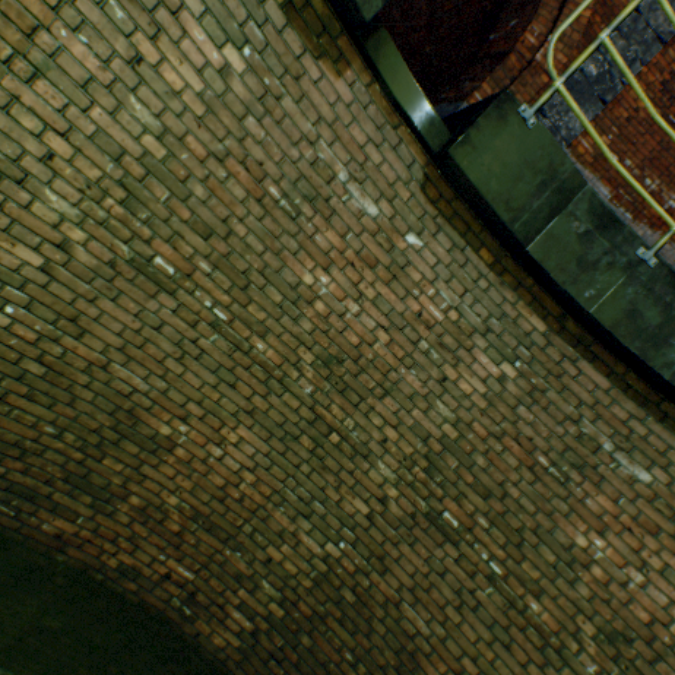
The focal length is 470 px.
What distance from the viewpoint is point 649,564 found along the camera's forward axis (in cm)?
349

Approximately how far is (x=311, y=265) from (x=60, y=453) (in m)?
2.38

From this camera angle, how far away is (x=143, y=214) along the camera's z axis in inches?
124

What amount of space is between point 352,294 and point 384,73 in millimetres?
1566

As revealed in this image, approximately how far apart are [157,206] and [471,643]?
413 cm

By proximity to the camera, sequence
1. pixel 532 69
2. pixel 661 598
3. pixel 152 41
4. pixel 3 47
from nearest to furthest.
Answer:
pixel 3 47, pixel 152 41, pixel 661 598, pixel 532 69

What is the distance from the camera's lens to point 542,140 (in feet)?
11.5

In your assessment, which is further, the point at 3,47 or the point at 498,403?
the point at 498,403

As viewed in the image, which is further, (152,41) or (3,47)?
(152,41)

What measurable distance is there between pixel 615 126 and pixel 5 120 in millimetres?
7701

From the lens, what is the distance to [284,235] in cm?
356

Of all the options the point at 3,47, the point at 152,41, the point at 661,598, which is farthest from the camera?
the point at 661,598

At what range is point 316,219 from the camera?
11.8ft

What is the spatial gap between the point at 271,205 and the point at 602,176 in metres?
5.94

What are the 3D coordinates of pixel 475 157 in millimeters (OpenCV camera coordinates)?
(1009, -1302, 3436)

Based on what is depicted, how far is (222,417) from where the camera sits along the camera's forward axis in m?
3.84

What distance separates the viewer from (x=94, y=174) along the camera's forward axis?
2.91 metres

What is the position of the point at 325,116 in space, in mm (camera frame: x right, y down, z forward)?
(-80, -1540, 3355)

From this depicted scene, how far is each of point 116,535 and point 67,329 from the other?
1815 mm

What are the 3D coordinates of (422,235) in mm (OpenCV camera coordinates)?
(704, -819, 3838)

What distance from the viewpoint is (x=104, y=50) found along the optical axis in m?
2.64

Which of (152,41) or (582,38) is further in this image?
(582,38)

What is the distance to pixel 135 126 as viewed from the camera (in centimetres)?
289
